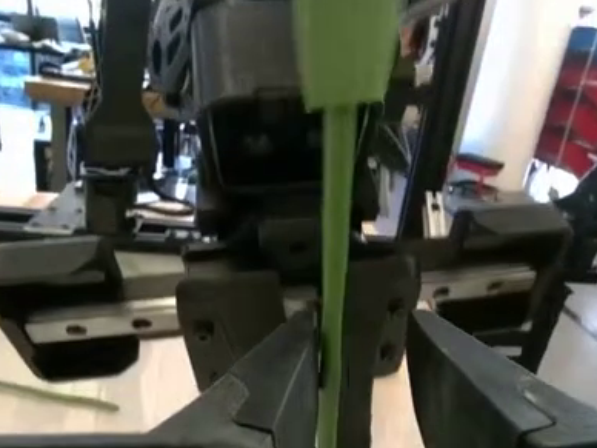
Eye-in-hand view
Q1. Based on this photo, what's the distance between the spot at [297, 128] and the spot at [140, 441] in m? Digits only.
A1. 0.126

Q2. Measure the straight-line distance from the spot at [386, 285] to the spot at [240, 304]. Report lengths in m. Digits only.
A2. 0.045

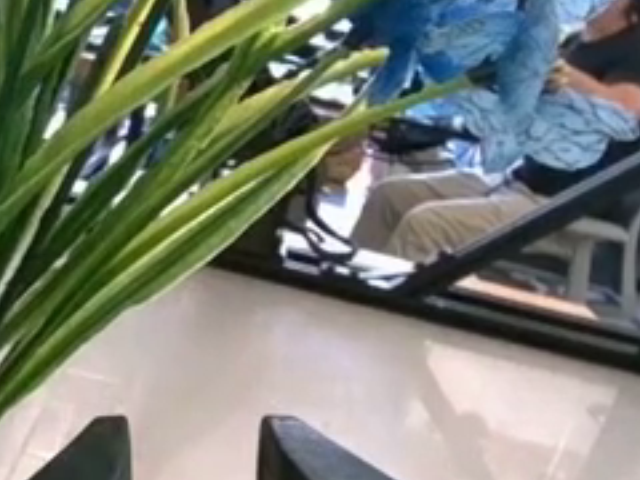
Q3. Based on this photo, what's the distance between the spot at [308, 254] and the spot at [638, 414] in m? Digits only.
A3. 0.288

Q4. Measure the straight-line distance from the spot at [108, 217] to the spot at [478, 385]. Report lengths in m. Digits only.
A4. 0.564

